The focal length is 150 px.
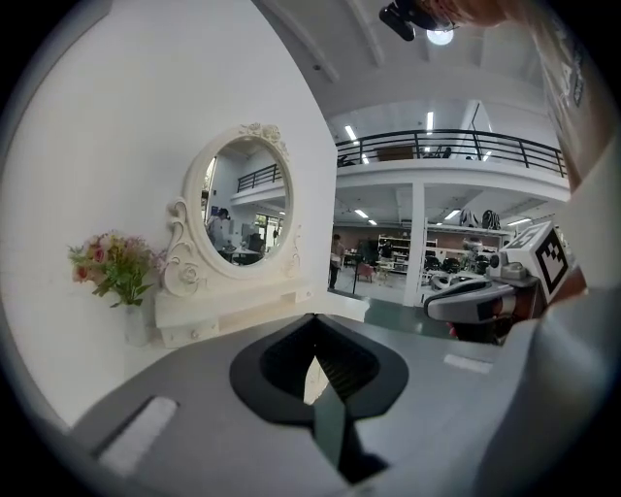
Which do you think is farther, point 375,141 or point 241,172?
point 375,141

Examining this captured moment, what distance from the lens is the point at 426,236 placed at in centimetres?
235.2

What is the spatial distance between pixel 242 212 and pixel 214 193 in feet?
0.454

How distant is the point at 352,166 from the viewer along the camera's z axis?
2.721m

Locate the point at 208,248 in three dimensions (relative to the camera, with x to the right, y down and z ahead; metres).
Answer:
(-0.350, -0.003, 0.428)

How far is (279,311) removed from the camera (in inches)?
25.51

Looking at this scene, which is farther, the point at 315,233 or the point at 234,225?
the point at 315,233

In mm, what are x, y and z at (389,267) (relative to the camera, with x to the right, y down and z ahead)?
(2449, 595, 4373)

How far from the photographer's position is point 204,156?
13.80 inches

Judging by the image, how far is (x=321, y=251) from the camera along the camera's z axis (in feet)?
4.044

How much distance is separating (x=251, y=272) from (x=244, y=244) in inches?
5.04

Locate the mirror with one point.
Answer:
[248,204]

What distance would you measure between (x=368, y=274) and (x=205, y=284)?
476.8 centimetres

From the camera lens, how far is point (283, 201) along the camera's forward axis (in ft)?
2.520

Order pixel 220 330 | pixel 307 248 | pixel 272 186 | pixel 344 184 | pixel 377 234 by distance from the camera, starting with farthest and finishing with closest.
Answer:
pixel 377 234, pixel 344 184, pixel 307 248, pixel 272 186, pixel 220 330

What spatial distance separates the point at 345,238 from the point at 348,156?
8.569ft

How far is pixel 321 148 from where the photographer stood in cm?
96.9

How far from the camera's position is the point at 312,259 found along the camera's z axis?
1.108m
